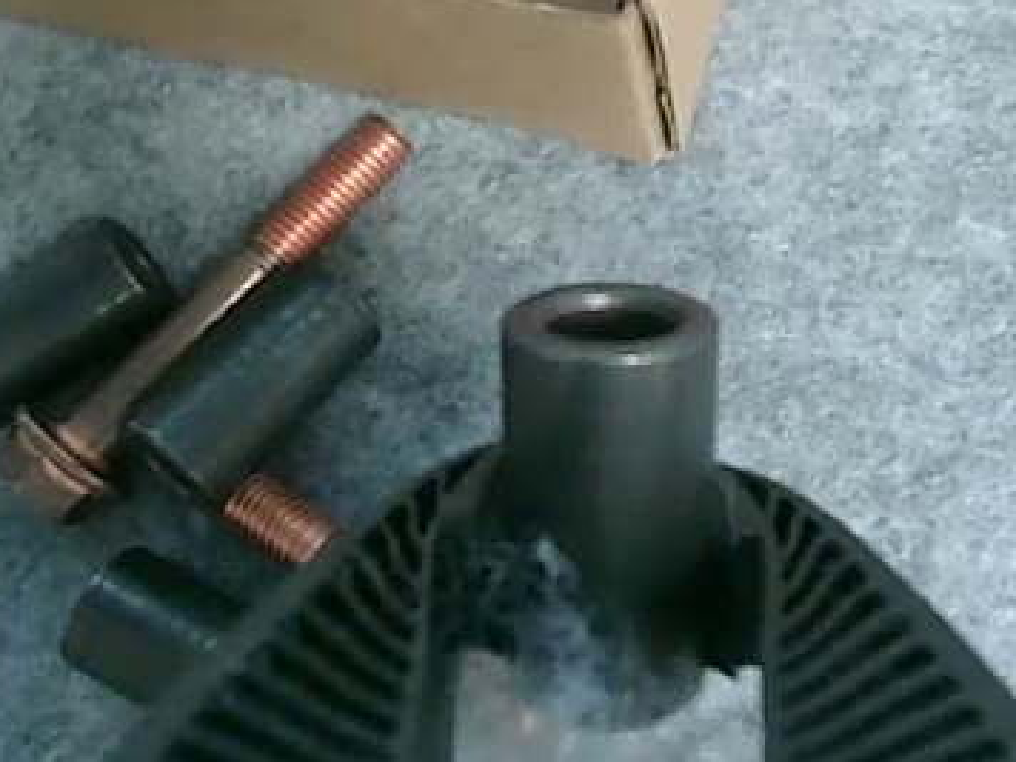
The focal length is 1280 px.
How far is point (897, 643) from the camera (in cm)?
9.8
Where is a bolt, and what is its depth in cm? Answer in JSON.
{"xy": [58, 463], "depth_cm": 18.0}
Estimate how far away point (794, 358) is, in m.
0.192
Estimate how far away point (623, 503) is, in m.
0.112
